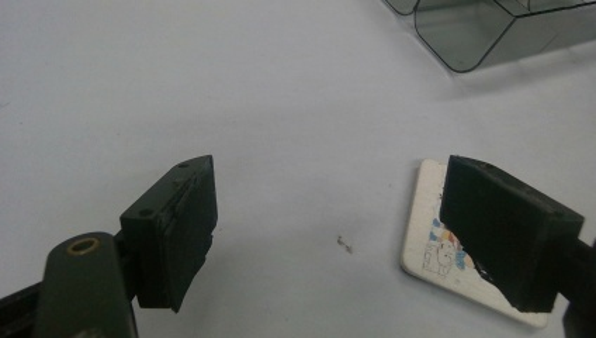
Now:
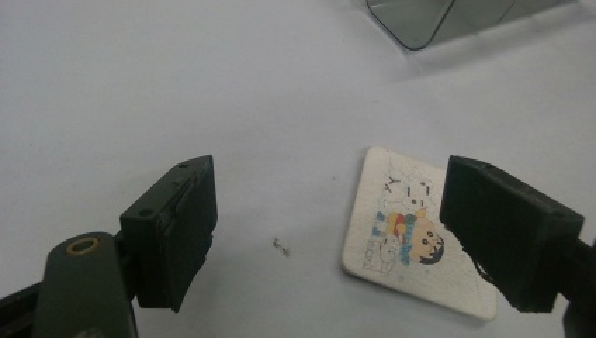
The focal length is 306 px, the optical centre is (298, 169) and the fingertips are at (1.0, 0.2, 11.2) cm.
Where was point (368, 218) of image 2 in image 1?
[426, 224]
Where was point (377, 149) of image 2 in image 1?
[431, 162]
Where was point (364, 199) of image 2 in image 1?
[421, 206]
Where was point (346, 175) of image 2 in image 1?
[401, 183]
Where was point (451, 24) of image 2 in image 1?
[498, 51]
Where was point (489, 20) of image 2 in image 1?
[530, 50]
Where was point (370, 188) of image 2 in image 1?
[426, 196]
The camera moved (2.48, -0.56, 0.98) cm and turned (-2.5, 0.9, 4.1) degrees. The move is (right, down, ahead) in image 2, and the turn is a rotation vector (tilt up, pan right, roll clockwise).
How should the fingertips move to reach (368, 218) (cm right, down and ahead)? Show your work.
In image 1: (426, 224)
Lens distortion: small
Corrected for the turn = (426, 224) rotated by (2.5, -0.9, -4.1) degrees = (423, 201)
Parallax in x = 423 - 368 = 55 px
Pixels from centre = 423 - 298 = 125 px
Depth = (focal length × move right - pixels from centre × move ahead) / parallax = (306 × 2.48 - 125 × 0.98) / 55 = (758.88 - 122.5) / 55 = 636.38 / 55 = 11.6 cm
Right of the camera = (x - centre x) × depth / focal length = (368 - 298) × 11.6 / 306 = 2.7 cm
Down from the camera = (y - centre y) × depth / focal length = (218 - 169) × 11.6 / 306 = 1.9 cm
From the fingertips = (right, down, depth) - fingertips = (2.7, 1.9, 11.6) - (1.0, 0.2, 11.2) = (1.7, 1.7, 0.4) cm
If I closed now, would that point be between the fingertips? maybe
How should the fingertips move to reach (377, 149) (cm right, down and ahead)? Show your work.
In image 1: (431, 162)
Lens distortion: small
Corrected for the turn = (431, 162) rotated by (2.5, -0.9, -4.1) degrees = (424, 139)
Parallax in x = 424 - 377 = 47 px
Pixels from centre = 424 - 298 = 126 px
Depth = (focal length × move right - pixels from centre × move ahead) / parallax = (306 × 2.48 - 126 × 0.98) / 47 = (758.88 - 123.48) / 47 = 635.4 / 47 = 13.5 cm
Right of the camera = (x - centre x) × depth / focal length = (377 - 298) × 13.5 / 306 = 3.5 cm
Down from the camera = (y - centre y) × depth / focal length = (149 - 169) × 13.5 / 306 = -0.9 cm
From the fingertips = (right, down, depth) - fingertips = (3.5, -0.9, 13.5) - (1.0, 0.2, 11.2) = (2.5, -1.1, 2.3) cm
If I closed now, would that point be between the fingertips? no
